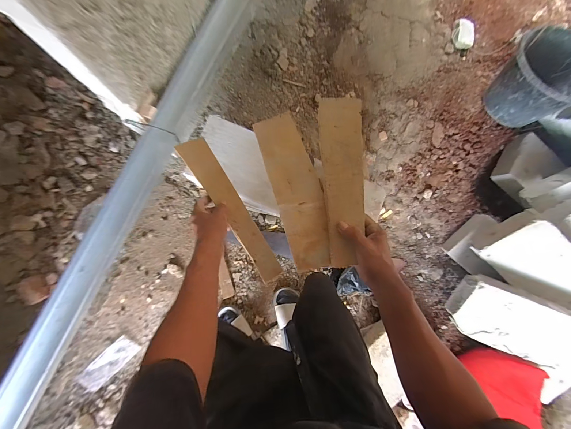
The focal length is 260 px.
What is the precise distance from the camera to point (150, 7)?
48.1cm

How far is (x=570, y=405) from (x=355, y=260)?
1.470 m

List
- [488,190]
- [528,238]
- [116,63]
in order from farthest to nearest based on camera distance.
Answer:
[488,190]
[528,238]
[116,63]

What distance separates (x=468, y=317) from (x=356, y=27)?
3.875ft

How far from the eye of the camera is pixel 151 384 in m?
0.269

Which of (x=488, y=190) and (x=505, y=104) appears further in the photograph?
(x=488, y=190)

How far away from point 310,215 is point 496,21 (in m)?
1.288

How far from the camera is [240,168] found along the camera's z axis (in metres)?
0.762

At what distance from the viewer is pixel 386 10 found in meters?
1.088

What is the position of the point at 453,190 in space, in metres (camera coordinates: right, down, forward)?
(0.649, -0.094, 0.991)

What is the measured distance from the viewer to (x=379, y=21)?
3.548 feet

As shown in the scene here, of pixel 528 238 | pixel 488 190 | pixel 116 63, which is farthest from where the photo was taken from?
pixel 488 190

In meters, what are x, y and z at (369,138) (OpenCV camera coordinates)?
(0.342, -0.309, 1.048)

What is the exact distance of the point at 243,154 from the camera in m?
0.766

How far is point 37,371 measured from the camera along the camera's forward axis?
576 mm

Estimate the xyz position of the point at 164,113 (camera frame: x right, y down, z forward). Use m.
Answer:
(-0.310, -0.258, 0.659)

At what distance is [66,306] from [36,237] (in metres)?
0.503

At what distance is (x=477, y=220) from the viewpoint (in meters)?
0.943

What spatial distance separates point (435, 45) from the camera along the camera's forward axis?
1049 mm

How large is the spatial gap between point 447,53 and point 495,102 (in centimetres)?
32.8

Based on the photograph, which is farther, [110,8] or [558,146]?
[558,146]

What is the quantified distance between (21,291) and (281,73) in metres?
1.184

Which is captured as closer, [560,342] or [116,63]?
[116,63]
